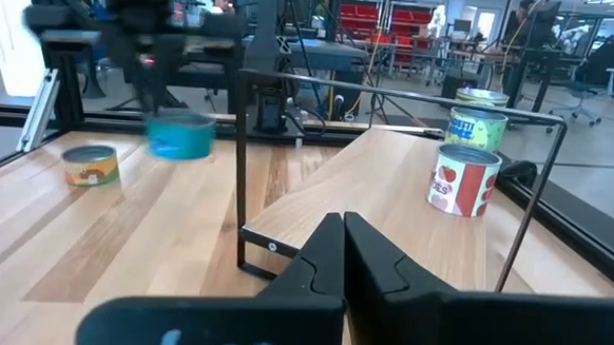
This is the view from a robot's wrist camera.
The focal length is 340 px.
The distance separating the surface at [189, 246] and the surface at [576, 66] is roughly 502.0cm.
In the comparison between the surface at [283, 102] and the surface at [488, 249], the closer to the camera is the surface at [488, 249].
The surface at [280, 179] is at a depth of 50.6cm.
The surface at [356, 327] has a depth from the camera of 8.1cm.
